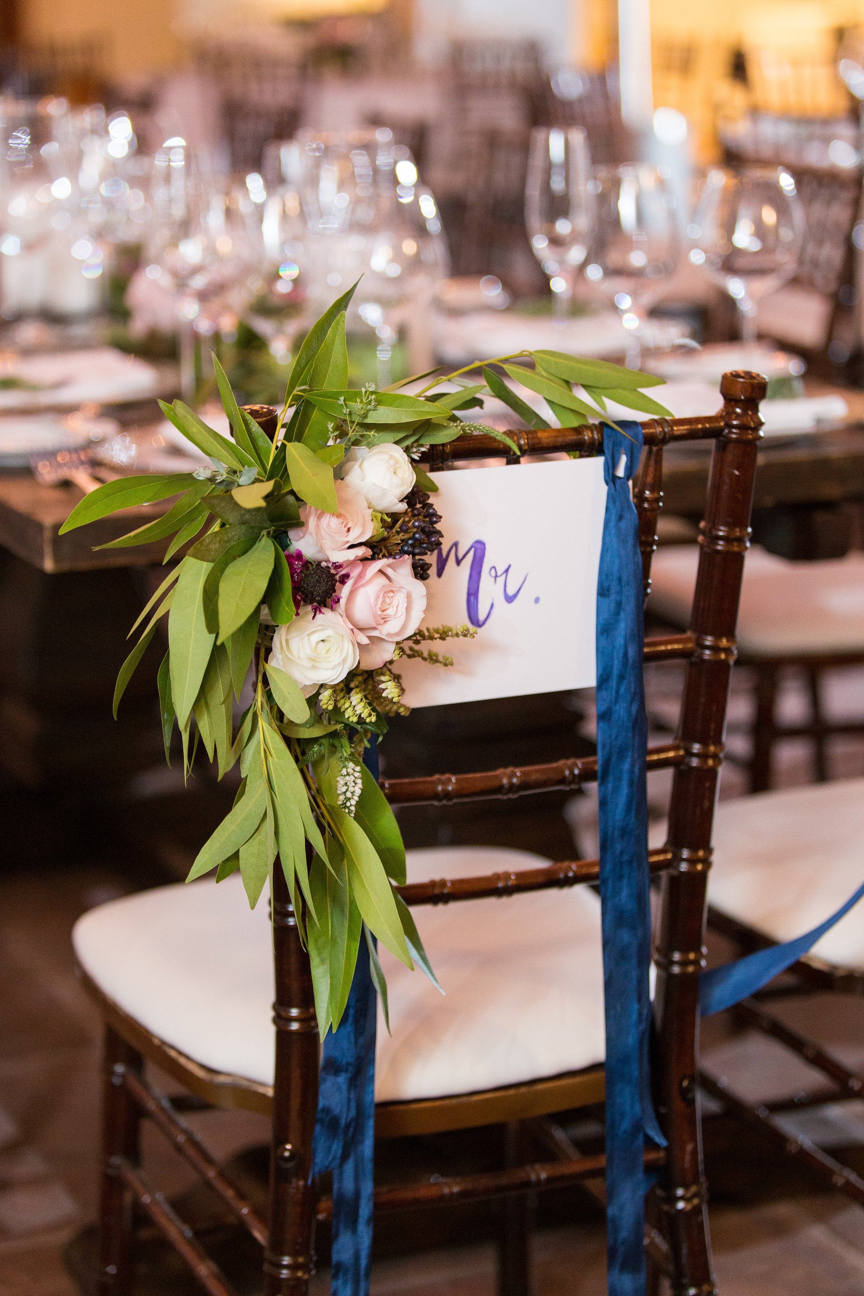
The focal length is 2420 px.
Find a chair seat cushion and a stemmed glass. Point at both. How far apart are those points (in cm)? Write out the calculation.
Chair seat cushion: pixel (430, 1038), depth: about 160.1 cm
Stemmed glass: pixel (201, 254), depth: about 220.3 cm
Gap in the image plane: about 65.2 cm
Depth gap = 220.3 - 160.1 = 60.2 cm
Straight-line distance = sqrt(gap in the image plane^2 + depth gap^2) = sqrt(65.2^2 + 60.2^2) = 88.7 cm
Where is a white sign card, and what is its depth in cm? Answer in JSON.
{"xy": [514, 581], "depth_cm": 150.3}
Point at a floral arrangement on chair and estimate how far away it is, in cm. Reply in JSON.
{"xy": [320, 621], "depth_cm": 139.9}
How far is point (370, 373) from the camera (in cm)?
213.7
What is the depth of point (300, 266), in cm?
226.6
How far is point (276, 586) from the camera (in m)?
1.408
